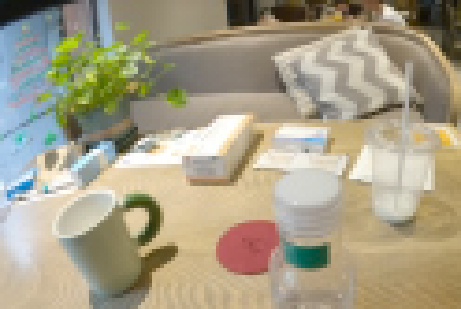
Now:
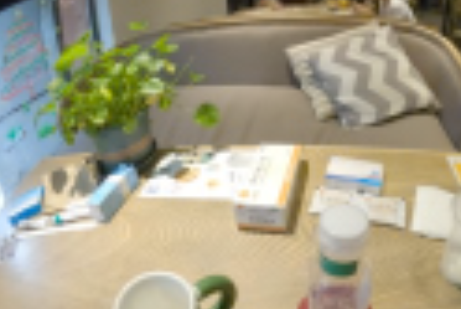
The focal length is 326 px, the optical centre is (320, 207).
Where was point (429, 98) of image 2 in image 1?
[410, 93]
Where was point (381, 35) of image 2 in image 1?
[361, 37]
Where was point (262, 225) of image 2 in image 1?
[206, 176]
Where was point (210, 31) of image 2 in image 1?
[203, 44]
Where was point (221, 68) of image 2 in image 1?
[214, 78]
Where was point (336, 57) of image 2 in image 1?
[317, 59]
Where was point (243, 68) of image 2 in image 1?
[234, 77]
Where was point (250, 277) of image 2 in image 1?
[188, 216]
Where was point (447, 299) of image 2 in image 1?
[376, 234]
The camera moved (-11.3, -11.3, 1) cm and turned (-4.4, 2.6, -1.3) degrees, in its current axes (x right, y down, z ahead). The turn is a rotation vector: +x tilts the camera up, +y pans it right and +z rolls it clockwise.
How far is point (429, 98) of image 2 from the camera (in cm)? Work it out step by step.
In image 1: (410, 93)
Lens distortion: too large to triangulate
Depth ≈ 117.8 cm
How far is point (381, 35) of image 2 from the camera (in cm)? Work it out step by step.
In image 1: (361, 37)
Lens distortion: too large to triangulate
Depth ≈ 119.2 cm
